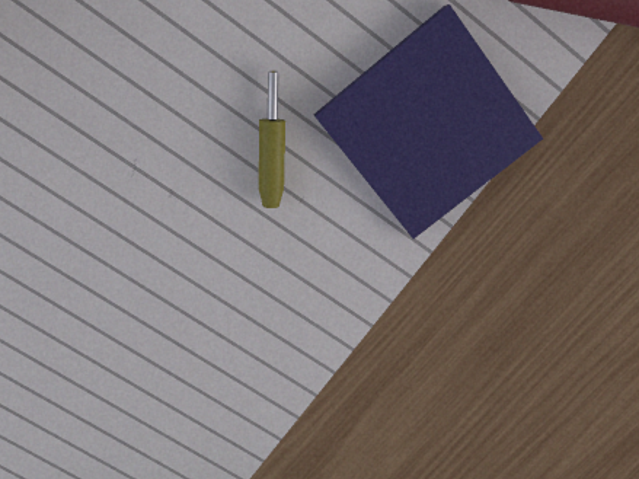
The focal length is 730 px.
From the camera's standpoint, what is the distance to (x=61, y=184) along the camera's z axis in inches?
11.08

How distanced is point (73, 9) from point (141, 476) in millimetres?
197

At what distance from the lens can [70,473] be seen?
12.51 inches

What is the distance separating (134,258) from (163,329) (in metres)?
0.033

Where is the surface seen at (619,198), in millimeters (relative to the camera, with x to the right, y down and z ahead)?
(121, -16, 302)

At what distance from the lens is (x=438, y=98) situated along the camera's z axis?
27.7cm

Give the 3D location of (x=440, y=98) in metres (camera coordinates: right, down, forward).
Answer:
(0.045, -0.052, 0.277)

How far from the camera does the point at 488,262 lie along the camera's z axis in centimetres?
30.5

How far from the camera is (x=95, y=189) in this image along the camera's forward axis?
11.15 inches

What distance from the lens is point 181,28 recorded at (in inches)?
10.59

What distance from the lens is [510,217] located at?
0.986 feet

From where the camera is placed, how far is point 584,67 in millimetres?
286

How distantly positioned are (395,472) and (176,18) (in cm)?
21.4
